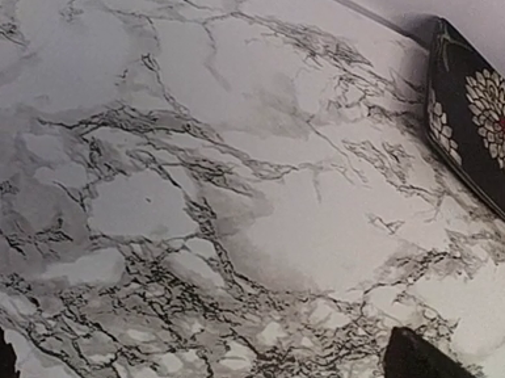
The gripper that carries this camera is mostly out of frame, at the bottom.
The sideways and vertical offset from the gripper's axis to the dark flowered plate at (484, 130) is 287mm right and 68mm down.
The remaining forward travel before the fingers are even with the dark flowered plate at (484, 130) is 281mm.
